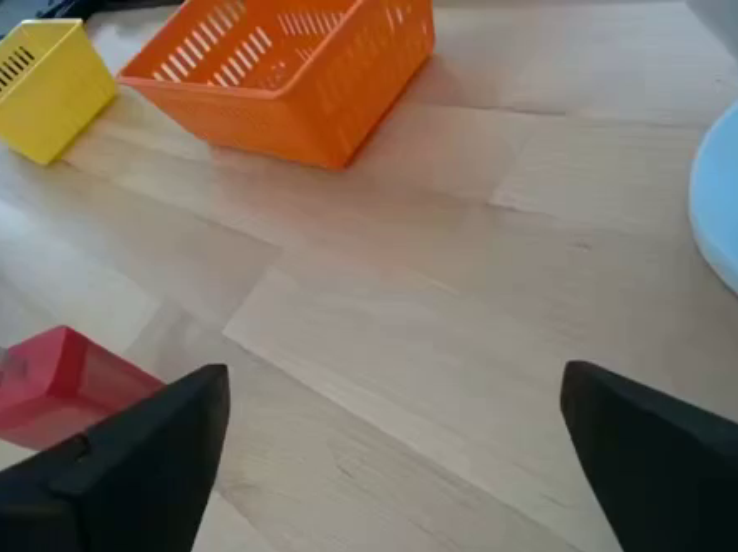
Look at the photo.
From the gripper's perspective, how far above or below its aim is the container at pixel (38,88)?
1) down by 0.060 metres
2) up by 0.060 metres
2
How far would my fingertips travel in a straight line to get to the orange tray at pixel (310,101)?
1) 0.144 metres
2) 0.101 metres
1
Could you estimate how far the red block is from the fingertips of the gripper?
1) 0.126 metres
2) 0.066 metres
3) 0.018 metres
4) 0.035 metres
1
Is the container at pixel (38,88) positioned to the left or right of the gripper in this frame?
1) left
2) right
1
What's the range from the camera to the container at pixel (38,88)?
1) 0.188 metres
2) 0.391 metres
3) 1.679 metres
4) 0.810 metres
2
